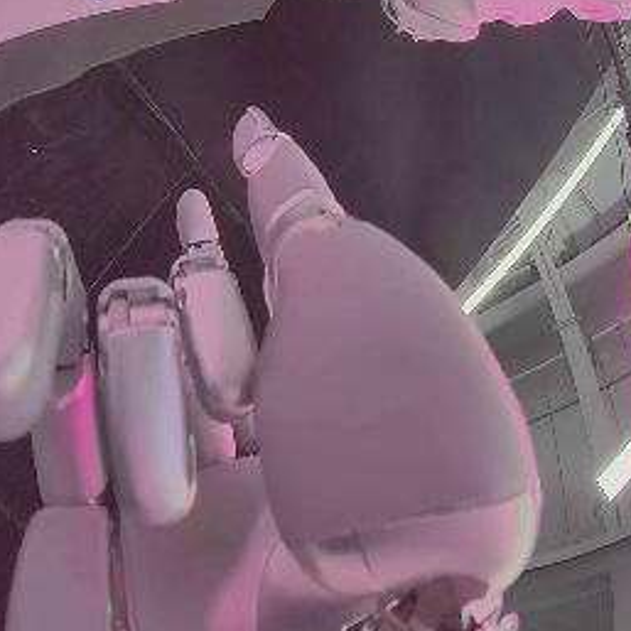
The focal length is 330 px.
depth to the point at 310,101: 97.4 cm.
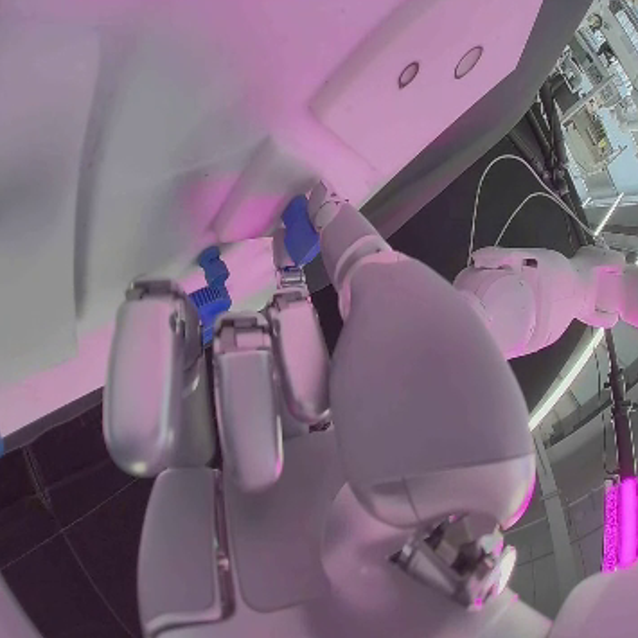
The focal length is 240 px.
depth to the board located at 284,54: 5.8 cm.
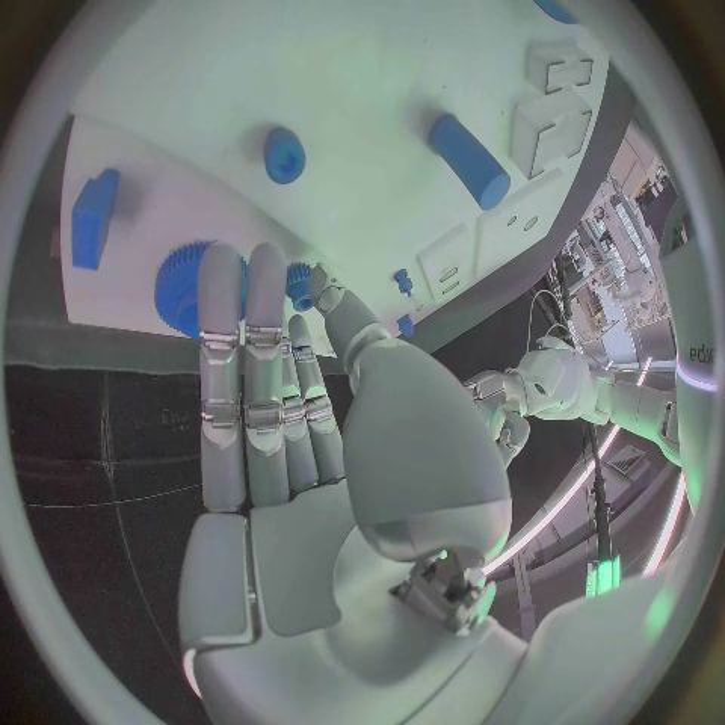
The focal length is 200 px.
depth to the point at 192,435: 55.9 cm.
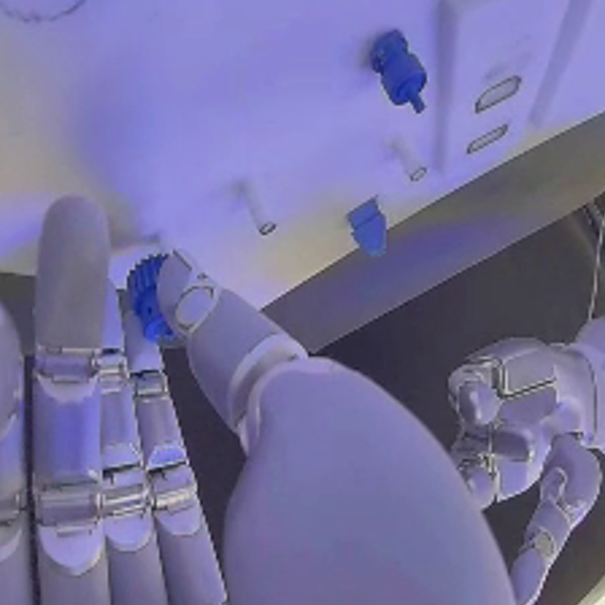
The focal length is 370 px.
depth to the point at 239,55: 9.8 cm.
